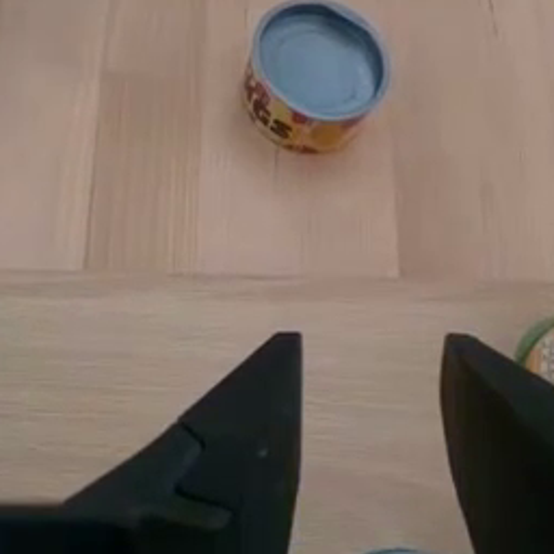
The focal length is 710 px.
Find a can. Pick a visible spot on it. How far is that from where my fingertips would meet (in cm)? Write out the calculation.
Where the fingertips would meet: at (374, 378), depth: about 10.9 cm
Can: at (317, 78), depth: about 31.9 cm
Ahead = object depth - fingertip depth = 31.9 - 10.9 = 21.0 cm
Right of the fingertips: about -0.6 cm
Down from the fingertips: about -10.0 cm
Straight-line distance = sqrt(ahead^2 + right^2 + down^2) = sqrt(21.0^2 + (-0.6)^2 + (-10.0)^2) = 23.3 cm
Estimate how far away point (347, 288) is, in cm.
26.6
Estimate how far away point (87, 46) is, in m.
0.326
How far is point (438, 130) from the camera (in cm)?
35.9
